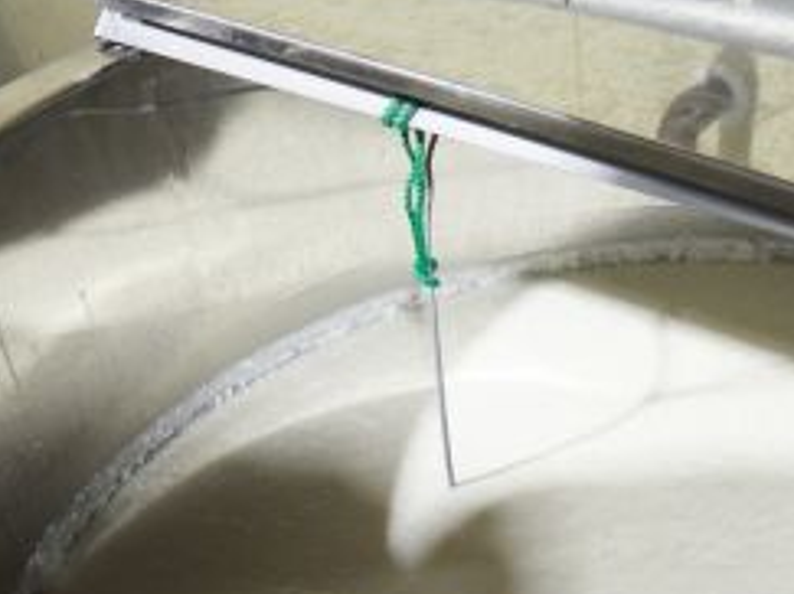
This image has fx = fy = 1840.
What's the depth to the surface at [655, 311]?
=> Roughly 213 cm.
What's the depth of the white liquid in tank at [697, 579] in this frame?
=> Roughly 175 cm.
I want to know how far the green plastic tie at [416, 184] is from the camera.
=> Roughly 165 cm.
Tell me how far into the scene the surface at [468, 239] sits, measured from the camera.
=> Roughly 219 cm.
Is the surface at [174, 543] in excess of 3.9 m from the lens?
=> No.
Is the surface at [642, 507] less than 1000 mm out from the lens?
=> No.
